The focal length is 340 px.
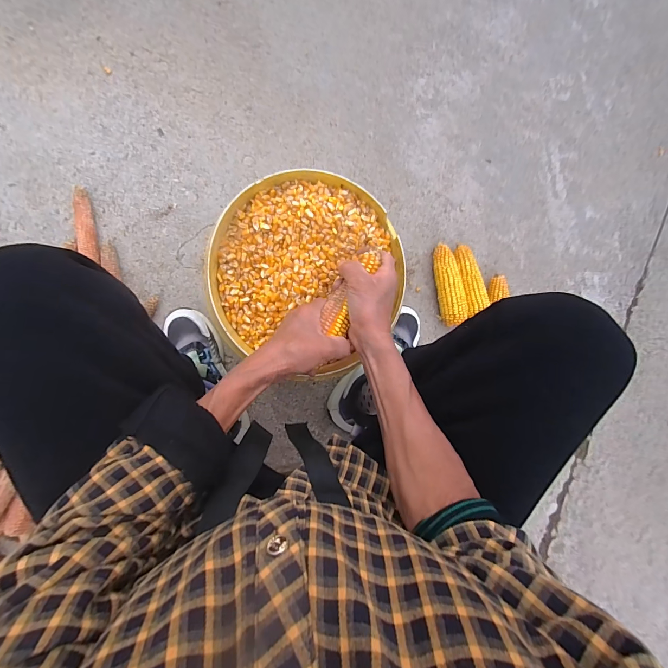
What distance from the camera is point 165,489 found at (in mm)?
266

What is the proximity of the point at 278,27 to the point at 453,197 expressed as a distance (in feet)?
1.700

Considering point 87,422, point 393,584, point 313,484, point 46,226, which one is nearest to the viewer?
point 393,584

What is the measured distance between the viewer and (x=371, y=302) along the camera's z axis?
1.197ft

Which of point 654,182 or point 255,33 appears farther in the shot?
point 654,182

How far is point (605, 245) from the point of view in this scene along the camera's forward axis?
794mm

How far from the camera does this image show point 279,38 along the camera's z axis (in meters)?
0.687

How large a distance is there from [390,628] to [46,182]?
83.1 cm

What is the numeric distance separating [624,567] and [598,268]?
0.689m

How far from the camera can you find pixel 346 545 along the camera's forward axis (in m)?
0.212

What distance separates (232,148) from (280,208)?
1.127 ft

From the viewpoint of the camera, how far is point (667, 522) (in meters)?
0.819

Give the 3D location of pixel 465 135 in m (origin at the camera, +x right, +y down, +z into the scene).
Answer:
(0.294, -0.444, 0.747)

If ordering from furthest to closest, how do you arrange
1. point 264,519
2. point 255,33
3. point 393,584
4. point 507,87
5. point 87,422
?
point 507,87, point 255,33, point 87,422, point 264,519, point 393,584

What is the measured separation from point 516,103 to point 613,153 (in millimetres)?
271

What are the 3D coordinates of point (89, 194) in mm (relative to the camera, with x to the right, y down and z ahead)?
(-459, -262, 615)

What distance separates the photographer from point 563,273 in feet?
2.564

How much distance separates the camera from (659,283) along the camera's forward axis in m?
0.821

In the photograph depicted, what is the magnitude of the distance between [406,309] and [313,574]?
21.27 inches

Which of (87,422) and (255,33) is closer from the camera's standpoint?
(87,422)

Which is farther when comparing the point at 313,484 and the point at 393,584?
the point at 313,484

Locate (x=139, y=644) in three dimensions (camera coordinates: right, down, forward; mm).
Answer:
(-90, 143, 160)

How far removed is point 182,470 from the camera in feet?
0.886
